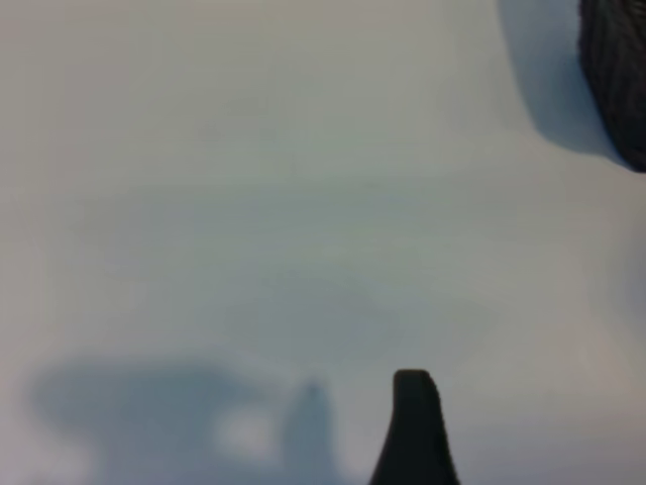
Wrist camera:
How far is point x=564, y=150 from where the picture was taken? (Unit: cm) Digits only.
35.8
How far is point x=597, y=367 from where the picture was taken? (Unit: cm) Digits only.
28.5
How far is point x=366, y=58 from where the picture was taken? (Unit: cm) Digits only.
39.7
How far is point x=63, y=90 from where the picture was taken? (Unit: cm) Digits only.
36.8
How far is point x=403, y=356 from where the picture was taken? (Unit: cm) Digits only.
28.4
